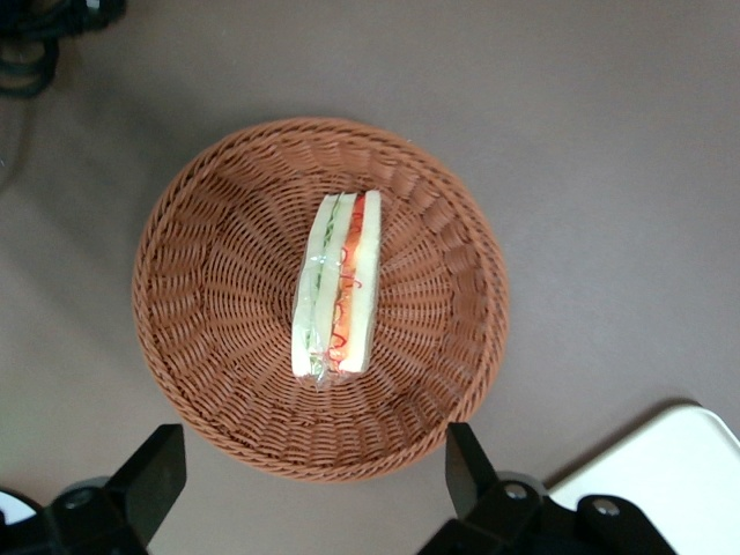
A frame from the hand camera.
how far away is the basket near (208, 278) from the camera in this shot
0.384 metres

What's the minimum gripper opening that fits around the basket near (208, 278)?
0.291 metres

